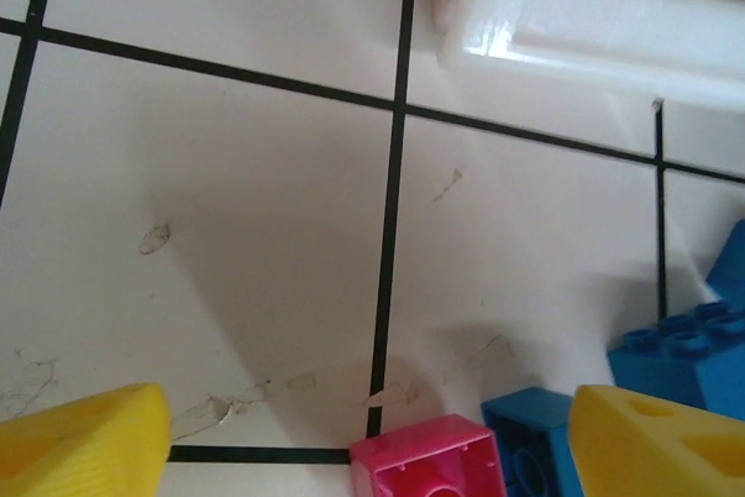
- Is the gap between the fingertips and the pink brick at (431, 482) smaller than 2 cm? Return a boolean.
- False
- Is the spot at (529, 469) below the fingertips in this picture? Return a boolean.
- True
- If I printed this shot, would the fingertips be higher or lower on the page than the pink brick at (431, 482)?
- Higher
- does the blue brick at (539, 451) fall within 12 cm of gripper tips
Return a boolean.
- True
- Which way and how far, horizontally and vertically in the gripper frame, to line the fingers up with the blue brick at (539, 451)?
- Right by 4.3 cm and down by 3.1 cm
